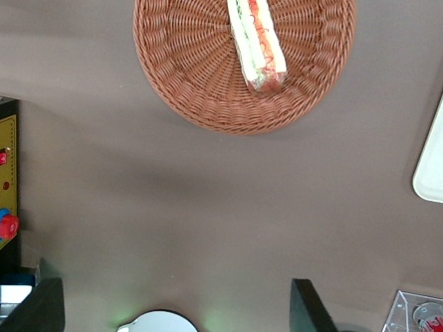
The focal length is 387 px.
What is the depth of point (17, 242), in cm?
72.7
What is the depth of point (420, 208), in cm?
62.2
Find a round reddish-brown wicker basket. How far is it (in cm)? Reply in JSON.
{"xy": [186, 67], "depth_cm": 57.6}
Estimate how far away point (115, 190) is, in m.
0.672
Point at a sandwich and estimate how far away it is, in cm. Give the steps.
Position in the image: (256, 36)
Edges: (235, 43), (274, 33)
Apparent size = sqrt((274 - 235)^2 + (43 - 33)^2) = 40 px
Physical size: about 5.0 cm
Distance = focal length * physical size / apparent size = 387 * 5.0 / 40 = 48.4 cm
